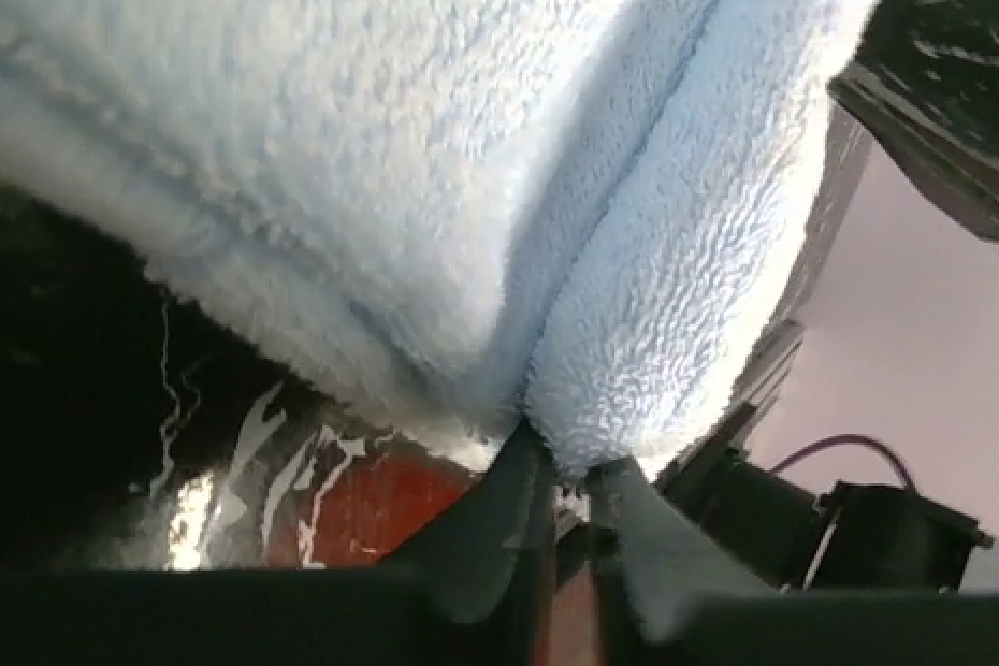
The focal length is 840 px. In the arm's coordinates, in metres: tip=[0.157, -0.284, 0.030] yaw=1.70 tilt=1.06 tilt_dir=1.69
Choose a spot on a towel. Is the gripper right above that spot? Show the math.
Towel: pixel (447, 99)
Going straight down, the gripper lands at: (460, 392)
Gap right in the picture ≈ 0.002 m
Gap up in the picture ≈ 0.064 m
Picture right, in the arm's axes = (cos(yaw), sin(yaw)) = (cos(1.70), sin(1.70)) = (-0.129, 0.992)
Picture up, in the arm's axes = (-sin(yaw), cos(yaw)) = (-0.992, -0.129)
Move = gap right · picture right + gap up · picture up = 0.002 · (-0.129, 0.992) + 0.064 · (-0.992, -0.129) = (-0.064, -0.006) m
New position = tip + move = (0.157, -0.284) + (-0.064, -0.006) = (0.093, -0.290) m
Length of the move = √((-0.064)² + (-0.006)²) = 0.064 m
Lined up (within 0.02 m)? 0.064 ≥ 0.02, so no
